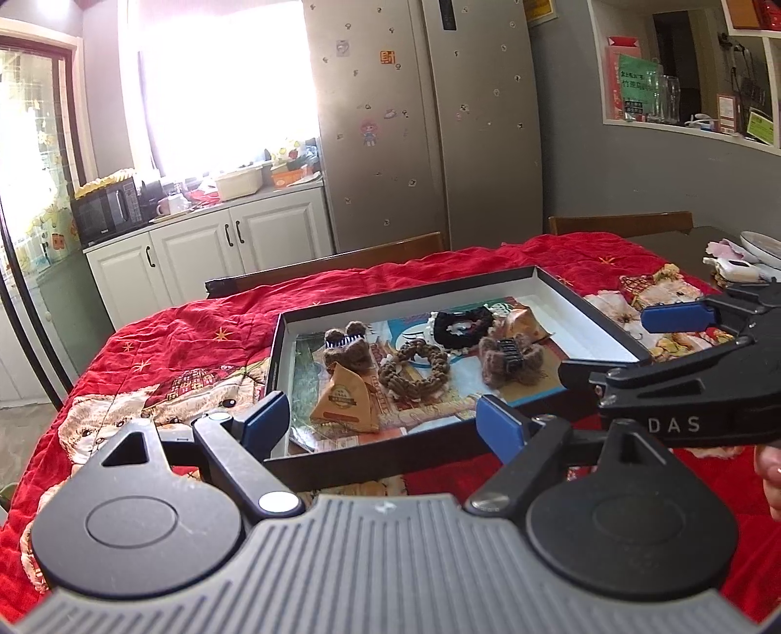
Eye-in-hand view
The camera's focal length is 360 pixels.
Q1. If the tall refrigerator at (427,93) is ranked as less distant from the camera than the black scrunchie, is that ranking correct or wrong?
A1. wrong

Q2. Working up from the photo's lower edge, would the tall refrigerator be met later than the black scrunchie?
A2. yes

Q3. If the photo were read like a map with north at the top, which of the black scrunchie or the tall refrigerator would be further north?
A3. the tall refrigerator

